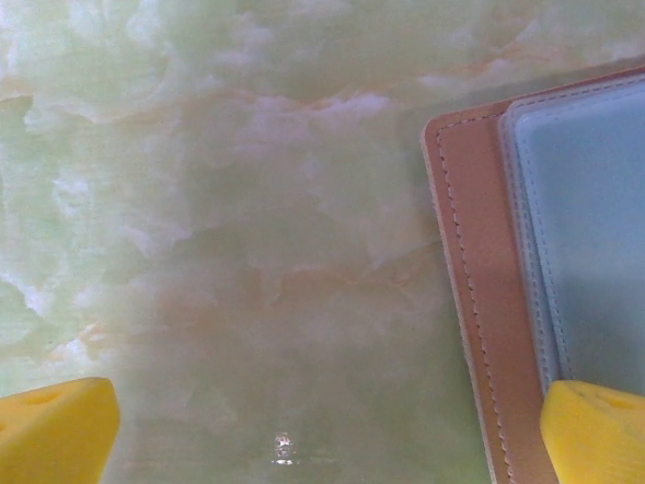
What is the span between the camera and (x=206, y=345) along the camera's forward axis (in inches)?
4.52

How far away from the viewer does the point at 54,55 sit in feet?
0.406

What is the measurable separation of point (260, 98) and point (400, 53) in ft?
0.122

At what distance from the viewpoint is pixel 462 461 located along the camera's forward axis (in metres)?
0.102

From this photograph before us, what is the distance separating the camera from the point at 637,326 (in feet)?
0.290

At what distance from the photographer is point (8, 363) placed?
0.127 meters

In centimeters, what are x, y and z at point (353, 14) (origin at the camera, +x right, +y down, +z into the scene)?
(0.8, -5.7, 10.7)

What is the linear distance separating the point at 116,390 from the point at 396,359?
78 mm

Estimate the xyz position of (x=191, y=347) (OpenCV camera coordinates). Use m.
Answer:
(-0.035, 0.028, 0.116)

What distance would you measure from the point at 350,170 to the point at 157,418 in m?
0.085

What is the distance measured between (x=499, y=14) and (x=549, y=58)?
16 mm

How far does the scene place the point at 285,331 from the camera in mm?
111

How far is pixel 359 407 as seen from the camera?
10.7 centimetres

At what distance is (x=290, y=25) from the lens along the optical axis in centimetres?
11.0

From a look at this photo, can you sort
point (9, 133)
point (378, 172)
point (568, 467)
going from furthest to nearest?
point (9, 133), point (378, 172), point (568, 467)

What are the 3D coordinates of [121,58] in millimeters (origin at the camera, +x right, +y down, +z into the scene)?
(-56, -51, 120)

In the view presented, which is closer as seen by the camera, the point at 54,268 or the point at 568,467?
the point at 568,467

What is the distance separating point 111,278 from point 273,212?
0.166 feet

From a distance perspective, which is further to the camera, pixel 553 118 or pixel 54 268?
pixel 54 268

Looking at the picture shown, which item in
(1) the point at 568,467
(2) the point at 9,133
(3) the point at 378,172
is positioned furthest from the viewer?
(2) the point at 9,133

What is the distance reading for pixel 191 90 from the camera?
0.379 feet

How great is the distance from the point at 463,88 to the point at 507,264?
1.70 inches
